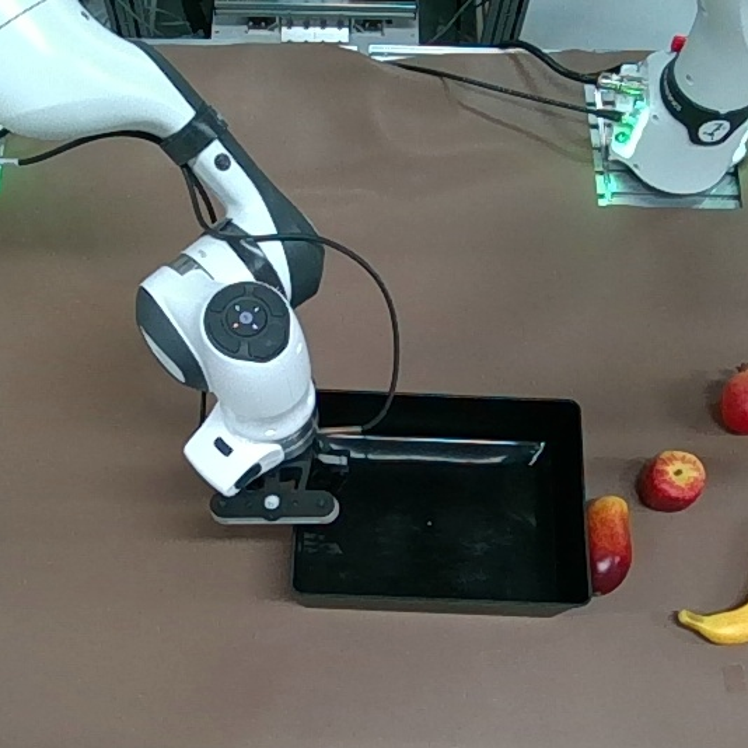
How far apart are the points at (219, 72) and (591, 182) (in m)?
0.549
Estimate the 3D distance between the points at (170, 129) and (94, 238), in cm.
50.9
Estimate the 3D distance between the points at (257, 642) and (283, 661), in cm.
3.9
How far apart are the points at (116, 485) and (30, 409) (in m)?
0.156
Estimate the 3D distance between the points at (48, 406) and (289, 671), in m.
0.451
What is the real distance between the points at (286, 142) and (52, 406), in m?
0.496
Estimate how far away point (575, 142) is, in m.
1.286
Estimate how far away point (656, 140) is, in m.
1.212
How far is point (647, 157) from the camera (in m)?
1.236
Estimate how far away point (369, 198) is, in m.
1.246
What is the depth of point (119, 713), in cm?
103.0
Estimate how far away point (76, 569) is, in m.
1.087
